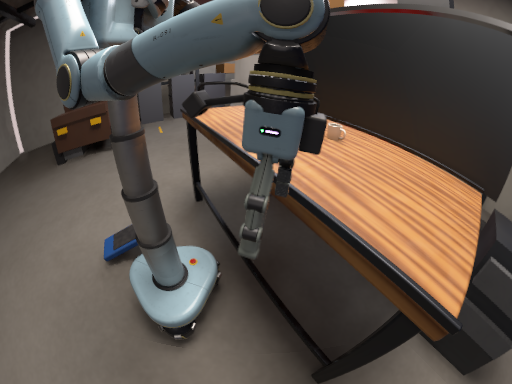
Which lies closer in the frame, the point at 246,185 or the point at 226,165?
the point at 246,185

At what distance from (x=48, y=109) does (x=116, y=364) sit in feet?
24.643

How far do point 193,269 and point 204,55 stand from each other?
3.349 feet

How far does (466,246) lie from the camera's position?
32.7 cm

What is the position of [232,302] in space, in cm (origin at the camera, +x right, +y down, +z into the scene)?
(-13.9, 65.1, 109.0)

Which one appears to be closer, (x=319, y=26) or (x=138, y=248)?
(x=319, y=26)

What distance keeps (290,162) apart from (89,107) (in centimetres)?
400.1

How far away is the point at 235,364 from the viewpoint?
76.6 centimetres

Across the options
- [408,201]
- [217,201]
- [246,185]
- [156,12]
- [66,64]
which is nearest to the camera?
[66,64]

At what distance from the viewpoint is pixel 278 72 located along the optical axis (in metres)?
0.146

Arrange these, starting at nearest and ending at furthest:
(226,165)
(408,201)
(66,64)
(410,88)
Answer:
1. (66,64)
2. (408,201)
3. (410,88)
4. (226,165)

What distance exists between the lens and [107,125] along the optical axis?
115.41 inches

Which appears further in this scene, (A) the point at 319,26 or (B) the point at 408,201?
(B) the point at 408,201

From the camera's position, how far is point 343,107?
1316 mm

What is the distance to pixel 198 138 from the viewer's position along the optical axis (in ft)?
12.044

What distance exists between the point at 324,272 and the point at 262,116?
1.367 m

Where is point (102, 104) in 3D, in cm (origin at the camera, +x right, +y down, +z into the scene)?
(-268.0, -152.8, 266.7)

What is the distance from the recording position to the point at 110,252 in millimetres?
1168

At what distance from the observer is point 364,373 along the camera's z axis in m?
0.668

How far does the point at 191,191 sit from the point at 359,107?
1749mm

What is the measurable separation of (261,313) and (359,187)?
895 mm

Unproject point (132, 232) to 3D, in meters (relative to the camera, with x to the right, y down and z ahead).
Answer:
(-0.890, 0.292, 1.281)

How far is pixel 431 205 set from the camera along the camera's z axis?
490 mm
